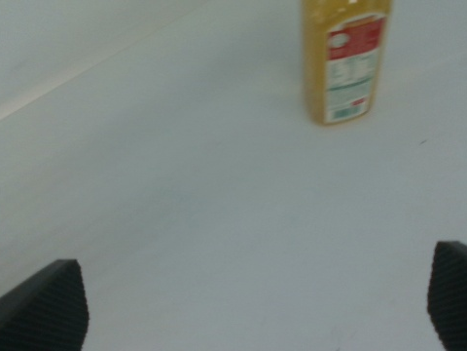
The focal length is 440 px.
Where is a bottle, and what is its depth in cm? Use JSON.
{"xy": [345, 23], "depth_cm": 31.2}
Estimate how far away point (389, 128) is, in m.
0.402
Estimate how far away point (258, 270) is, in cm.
36.5
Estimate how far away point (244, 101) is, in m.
0.450
